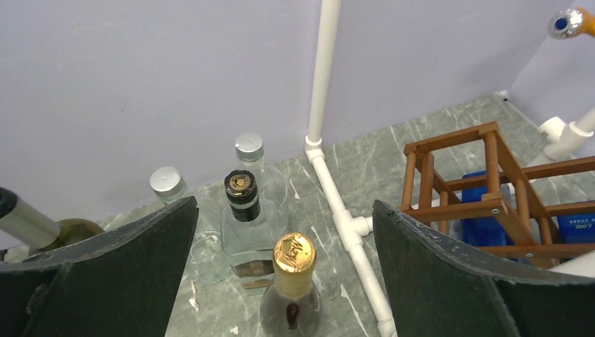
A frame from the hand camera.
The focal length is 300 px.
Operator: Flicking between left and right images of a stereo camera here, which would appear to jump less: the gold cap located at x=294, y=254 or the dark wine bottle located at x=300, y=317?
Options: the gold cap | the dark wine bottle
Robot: the dark wine bottle
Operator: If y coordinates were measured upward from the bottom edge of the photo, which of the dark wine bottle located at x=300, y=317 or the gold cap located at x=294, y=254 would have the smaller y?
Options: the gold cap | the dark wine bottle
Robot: the dark wine bottle
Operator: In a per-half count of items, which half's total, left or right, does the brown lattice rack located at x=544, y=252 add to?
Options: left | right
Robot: right
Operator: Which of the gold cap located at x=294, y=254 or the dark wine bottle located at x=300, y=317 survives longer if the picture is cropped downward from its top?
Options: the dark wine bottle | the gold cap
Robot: the dark wine bottle
